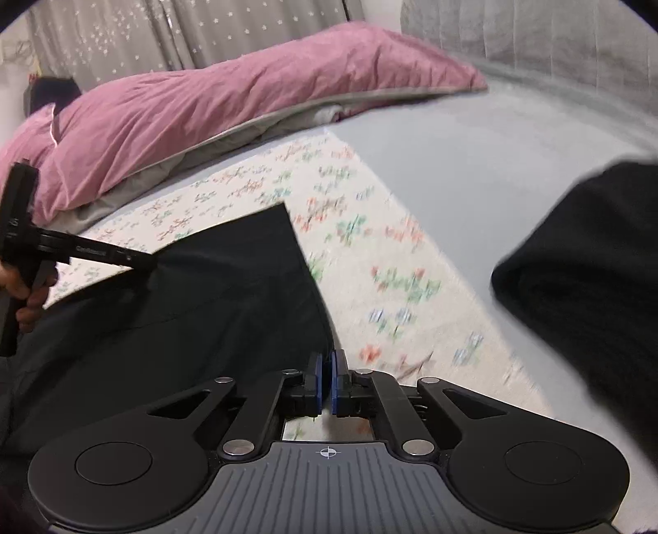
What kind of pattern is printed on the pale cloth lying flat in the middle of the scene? It has a scattered floral pattern of small flowers and leafy sprigs.
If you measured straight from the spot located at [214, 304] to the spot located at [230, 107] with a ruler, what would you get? approx. 44.1 cm
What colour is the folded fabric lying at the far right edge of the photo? The folded fabric at the far right is black.
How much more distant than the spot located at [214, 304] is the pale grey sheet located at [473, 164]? approx. 9.2 cm
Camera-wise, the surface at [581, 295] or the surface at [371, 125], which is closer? the surface at [581, 295]
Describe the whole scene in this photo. A dark gripper at the bottom of the view is by a piece of black fabric that lies over a floral cloth on a pale grey surface that looks like a bed. Another handheld dark device reaches in from the left, with a hand visible holding it. Pink bedding lies behind, and more black fabric sits on the right.
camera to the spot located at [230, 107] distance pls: approx. 47.1 cm
